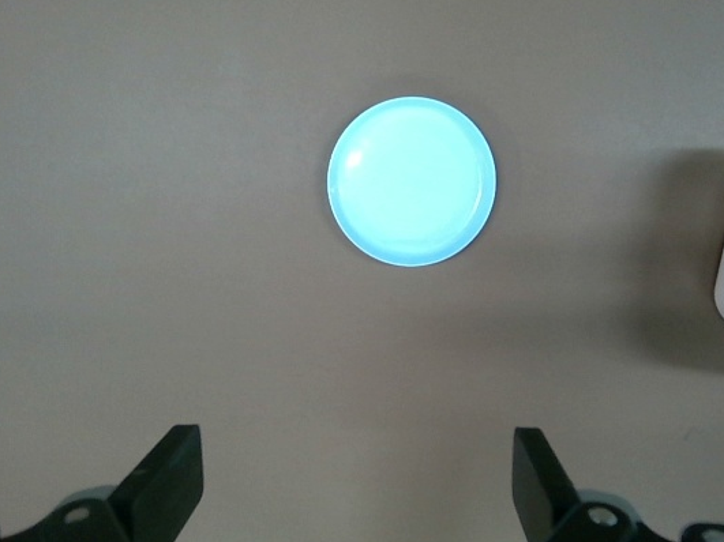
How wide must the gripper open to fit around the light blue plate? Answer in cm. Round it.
19 cm

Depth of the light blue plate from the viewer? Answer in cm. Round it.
59 cm

